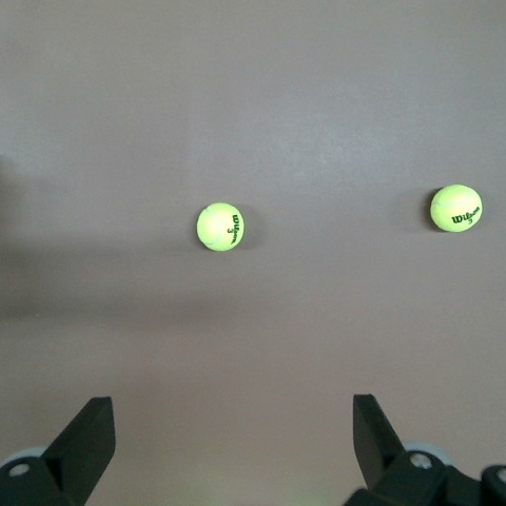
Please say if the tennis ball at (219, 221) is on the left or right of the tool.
left
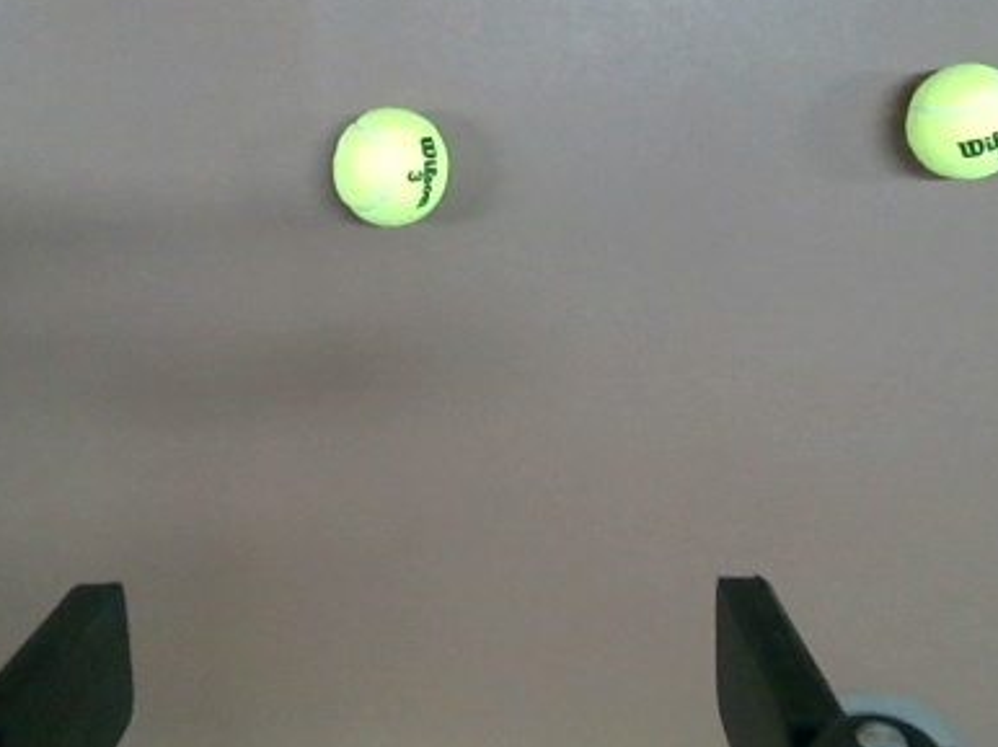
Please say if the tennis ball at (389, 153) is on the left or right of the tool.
left
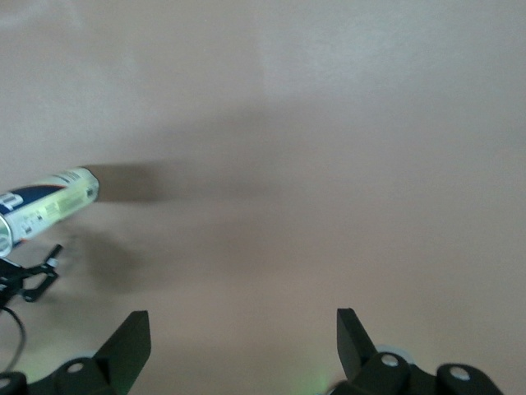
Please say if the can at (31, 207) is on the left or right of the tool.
left
